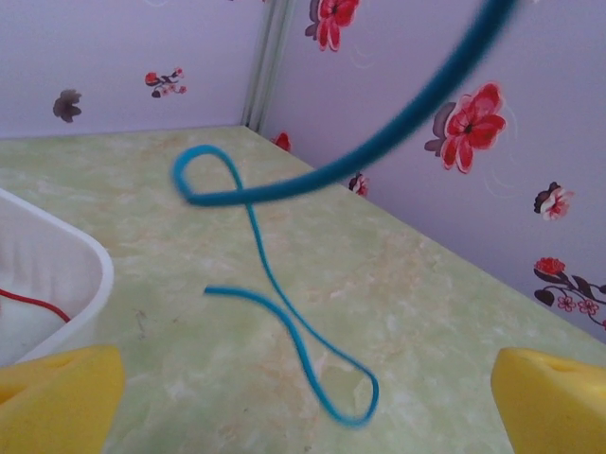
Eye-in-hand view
The white tray at (53, 264) lies at roughly 22.4 cm from the camera.
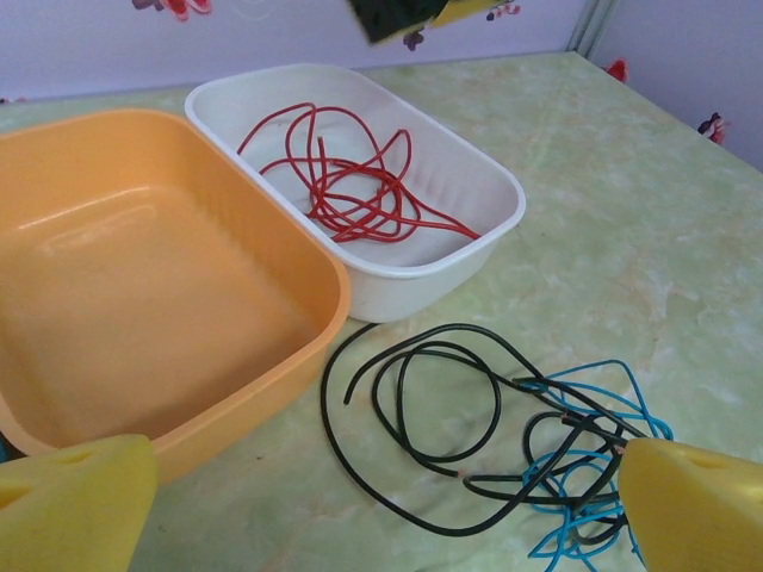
The white bin at (401, 277) lies at roughly 25.5 cm from the camera.
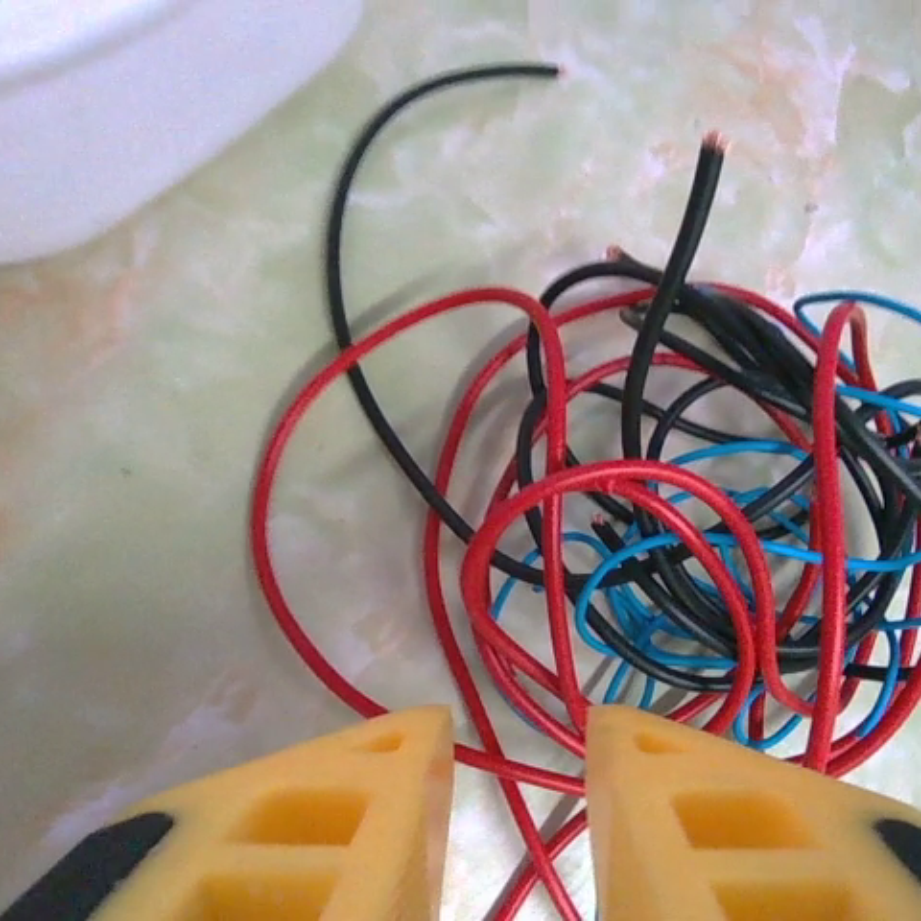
The white tub at (52, 114) lies at roughly 11.8 cm from the camera.
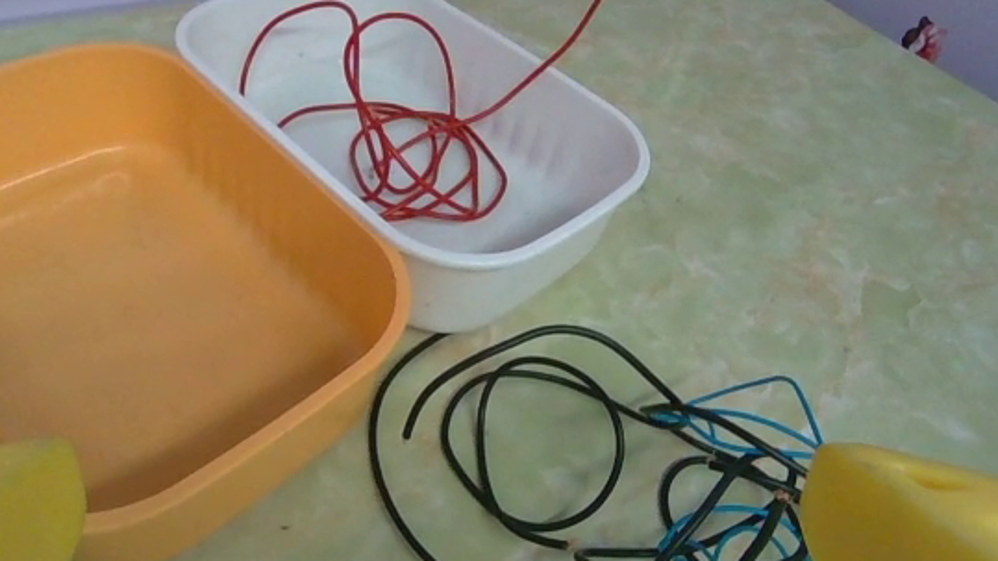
The orange tub at (89, 261) lies at roughly 34.5 cm from the camera.
